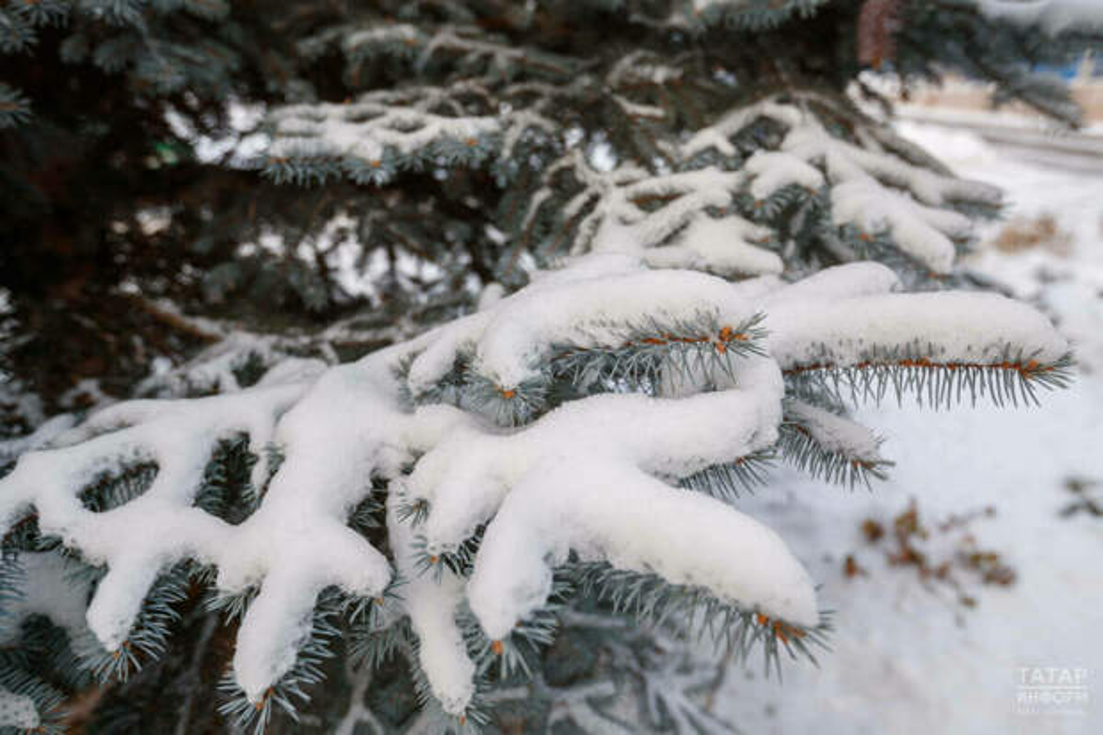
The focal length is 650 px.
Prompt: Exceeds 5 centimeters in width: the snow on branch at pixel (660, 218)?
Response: yes

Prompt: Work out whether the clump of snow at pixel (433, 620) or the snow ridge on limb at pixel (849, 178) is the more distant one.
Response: snow ridge on limb

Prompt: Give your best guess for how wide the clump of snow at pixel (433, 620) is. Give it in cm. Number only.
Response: 2.7

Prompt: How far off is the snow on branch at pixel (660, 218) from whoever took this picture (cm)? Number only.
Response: 49.1

